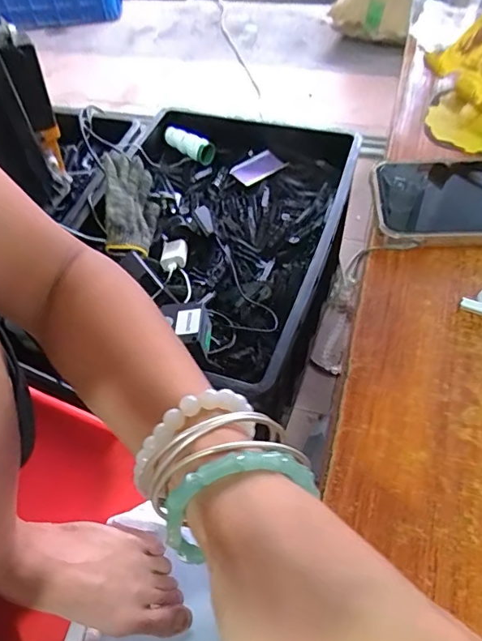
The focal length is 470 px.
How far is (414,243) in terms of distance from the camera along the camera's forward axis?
32.3cm

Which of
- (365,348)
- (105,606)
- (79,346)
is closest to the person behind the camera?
(79,346)

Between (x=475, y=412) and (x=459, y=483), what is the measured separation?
0.043 m

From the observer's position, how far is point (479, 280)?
1.020 ft

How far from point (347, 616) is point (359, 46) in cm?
197.8

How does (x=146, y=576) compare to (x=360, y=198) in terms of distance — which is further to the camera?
(x=360, y=198)

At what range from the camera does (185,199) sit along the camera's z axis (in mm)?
931

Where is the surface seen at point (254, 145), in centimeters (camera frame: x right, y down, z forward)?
(2.6, -33.3, 98.8)

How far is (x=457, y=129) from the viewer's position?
1.354 feet

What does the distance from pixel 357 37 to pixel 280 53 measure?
27.2 cm

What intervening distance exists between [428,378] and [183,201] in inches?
29.04

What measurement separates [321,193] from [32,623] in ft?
2.646

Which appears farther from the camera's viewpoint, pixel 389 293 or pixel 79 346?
pixel 389 293

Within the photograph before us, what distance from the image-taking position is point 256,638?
0.339ft

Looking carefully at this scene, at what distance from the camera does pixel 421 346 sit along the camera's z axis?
0.923 feet

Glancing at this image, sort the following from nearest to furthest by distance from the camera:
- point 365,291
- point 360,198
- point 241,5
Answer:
point 365,291 < point 360,198 < point 241,5

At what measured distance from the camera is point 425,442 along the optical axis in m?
0.239

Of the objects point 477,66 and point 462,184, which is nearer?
point 477,66

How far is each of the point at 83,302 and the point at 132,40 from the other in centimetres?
211.0

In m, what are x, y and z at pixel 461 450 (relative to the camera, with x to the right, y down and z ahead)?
(0.113, 0.067, 0.237)

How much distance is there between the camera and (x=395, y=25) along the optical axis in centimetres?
184.6

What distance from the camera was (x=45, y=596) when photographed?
0.341 metres

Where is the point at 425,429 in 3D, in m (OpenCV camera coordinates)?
(0.097, 0.058, 0.244)
